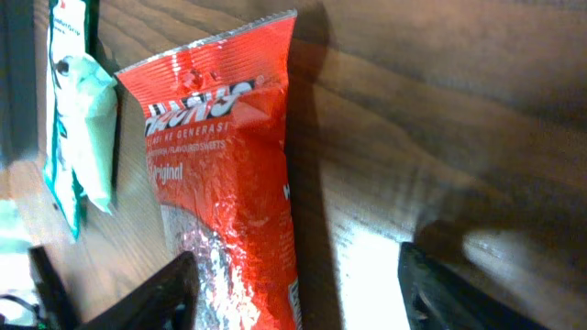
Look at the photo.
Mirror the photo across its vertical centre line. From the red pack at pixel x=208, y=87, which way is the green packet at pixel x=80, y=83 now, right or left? right
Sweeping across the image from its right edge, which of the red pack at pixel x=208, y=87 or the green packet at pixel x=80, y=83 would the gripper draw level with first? the red pack
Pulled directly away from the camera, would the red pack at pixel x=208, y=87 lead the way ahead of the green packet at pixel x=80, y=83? no
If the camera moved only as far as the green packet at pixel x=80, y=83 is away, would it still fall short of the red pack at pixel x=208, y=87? no
